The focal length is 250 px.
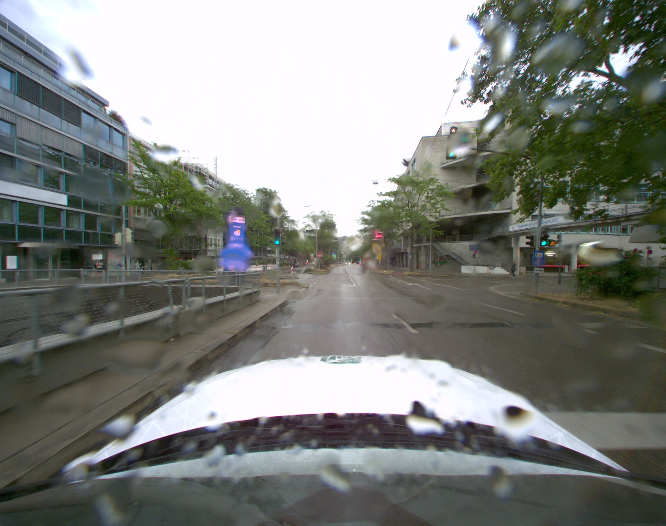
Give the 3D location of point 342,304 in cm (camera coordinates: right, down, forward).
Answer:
(19, 161, 936)

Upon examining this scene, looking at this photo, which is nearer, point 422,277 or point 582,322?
point 582,322

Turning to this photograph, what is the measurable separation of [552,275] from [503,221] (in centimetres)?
1014

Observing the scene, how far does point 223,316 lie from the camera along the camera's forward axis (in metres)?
6.69

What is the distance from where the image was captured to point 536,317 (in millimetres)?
6958

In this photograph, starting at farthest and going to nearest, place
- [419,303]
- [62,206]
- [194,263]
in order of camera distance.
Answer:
[194,263] → [62,206] → [419,303]

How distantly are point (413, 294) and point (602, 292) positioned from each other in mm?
6894

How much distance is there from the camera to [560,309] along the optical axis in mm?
8405

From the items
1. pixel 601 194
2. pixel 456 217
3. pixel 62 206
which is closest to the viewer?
pixel 601 194

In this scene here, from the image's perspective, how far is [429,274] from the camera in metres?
31.3

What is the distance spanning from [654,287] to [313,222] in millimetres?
43519

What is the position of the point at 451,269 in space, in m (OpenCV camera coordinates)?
(18.58, 1.35, 40.67)

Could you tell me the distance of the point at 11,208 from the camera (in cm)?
1808

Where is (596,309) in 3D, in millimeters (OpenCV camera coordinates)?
(8261, 1498, 7960)

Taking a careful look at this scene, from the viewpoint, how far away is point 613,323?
6.29 metres

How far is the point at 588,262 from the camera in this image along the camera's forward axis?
31.6 feet

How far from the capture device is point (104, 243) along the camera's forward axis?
25.2 m

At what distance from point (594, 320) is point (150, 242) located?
132ft

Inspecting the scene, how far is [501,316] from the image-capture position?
7.34m

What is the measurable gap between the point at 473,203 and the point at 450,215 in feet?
15.2

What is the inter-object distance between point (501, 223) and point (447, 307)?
116 ft

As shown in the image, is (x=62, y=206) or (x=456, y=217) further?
(x=456, y=217)

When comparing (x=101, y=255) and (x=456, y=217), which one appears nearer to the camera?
(x=101, y=255)
